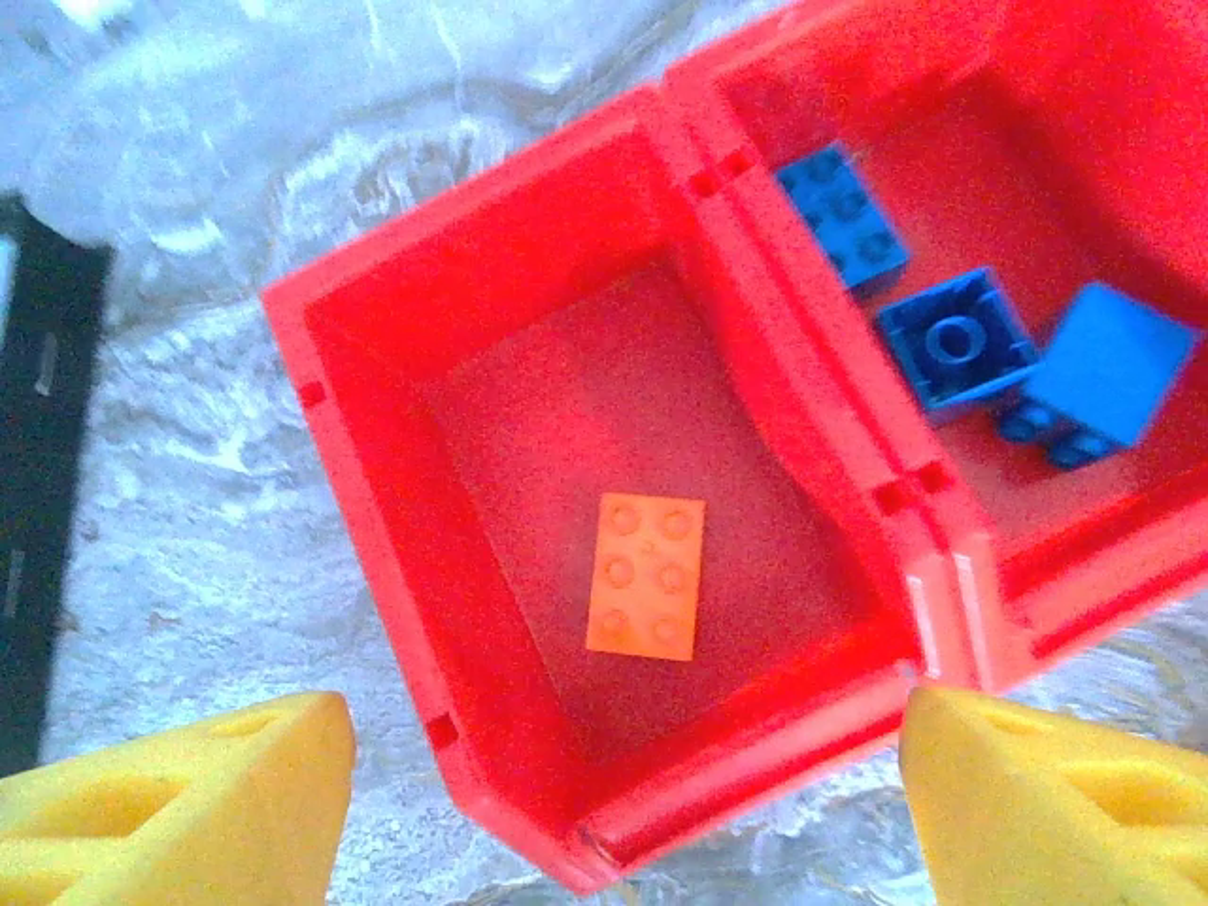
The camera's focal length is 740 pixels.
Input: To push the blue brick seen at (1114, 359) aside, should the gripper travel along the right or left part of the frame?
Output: Right
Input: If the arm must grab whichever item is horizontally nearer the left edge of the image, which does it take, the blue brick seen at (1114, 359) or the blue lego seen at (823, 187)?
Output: The blue lego
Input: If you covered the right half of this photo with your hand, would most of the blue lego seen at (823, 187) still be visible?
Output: No
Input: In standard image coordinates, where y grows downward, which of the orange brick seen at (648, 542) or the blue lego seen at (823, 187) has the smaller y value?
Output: The blue lego
